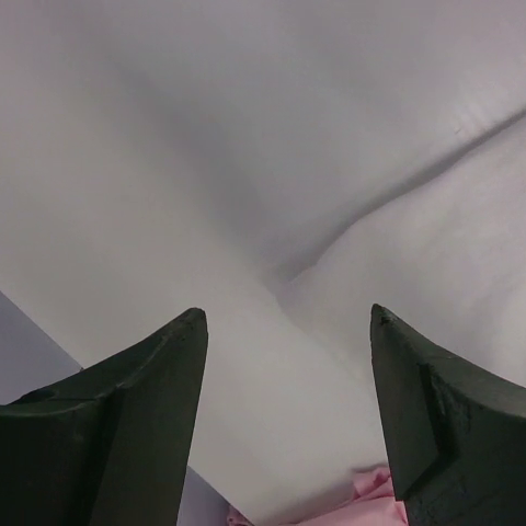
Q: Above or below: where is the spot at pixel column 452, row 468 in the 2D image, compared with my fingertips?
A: below
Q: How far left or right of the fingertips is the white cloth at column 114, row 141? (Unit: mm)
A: 104 mm to the left
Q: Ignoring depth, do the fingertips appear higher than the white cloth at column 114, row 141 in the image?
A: no
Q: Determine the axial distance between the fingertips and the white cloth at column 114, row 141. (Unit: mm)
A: 137 mm
